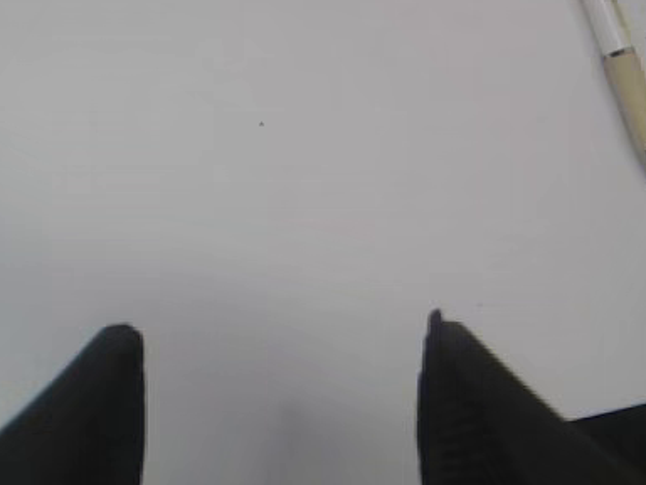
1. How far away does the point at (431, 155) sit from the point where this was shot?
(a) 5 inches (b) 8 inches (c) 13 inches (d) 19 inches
(c) 13 inches
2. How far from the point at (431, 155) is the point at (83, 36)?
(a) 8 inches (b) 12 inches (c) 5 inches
(c) 5 inches
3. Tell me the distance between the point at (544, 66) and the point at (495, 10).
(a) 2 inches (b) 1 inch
(b) 1 inch
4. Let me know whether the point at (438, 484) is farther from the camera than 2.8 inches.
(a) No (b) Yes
(b) Yes
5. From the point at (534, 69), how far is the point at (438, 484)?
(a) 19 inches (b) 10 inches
(b) 10 inches
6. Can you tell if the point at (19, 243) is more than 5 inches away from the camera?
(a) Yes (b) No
(a) Yes
